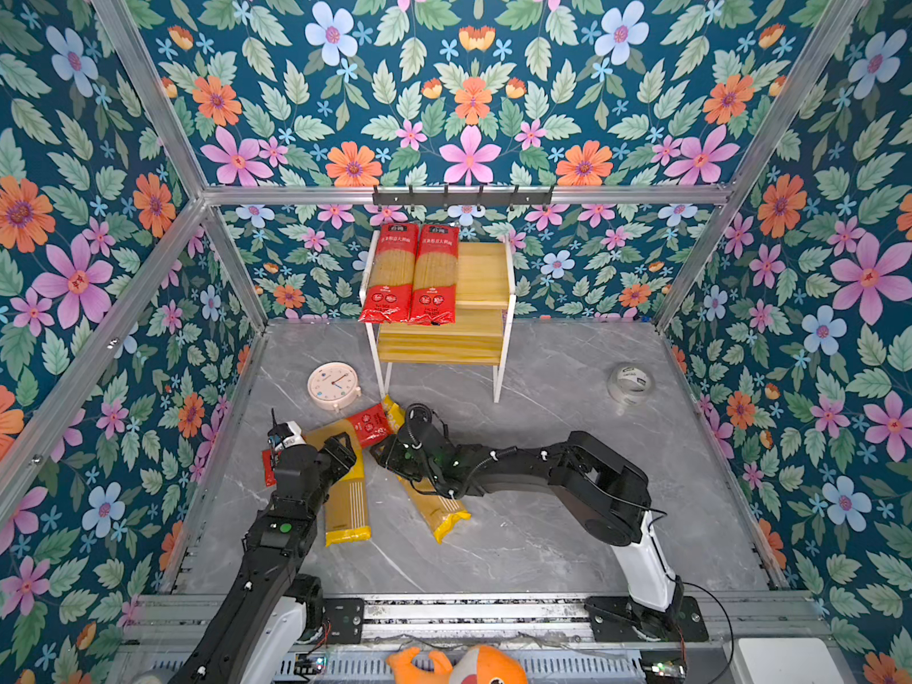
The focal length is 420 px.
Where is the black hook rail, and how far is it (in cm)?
(412, 199), 93.7 cm
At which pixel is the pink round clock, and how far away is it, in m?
(334, 385), 1.061 m
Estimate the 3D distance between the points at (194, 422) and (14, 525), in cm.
41.5
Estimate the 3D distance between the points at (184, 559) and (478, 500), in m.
0.61
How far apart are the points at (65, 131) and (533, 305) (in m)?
1.04
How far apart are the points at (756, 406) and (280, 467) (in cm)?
97.5
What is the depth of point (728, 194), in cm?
93.2
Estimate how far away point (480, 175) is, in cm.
93.4
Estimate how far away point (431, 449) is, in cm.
71.7
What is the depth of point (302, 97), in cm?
80.3
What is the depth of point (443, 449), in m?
0.73
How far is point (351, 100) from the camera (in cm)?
80.7
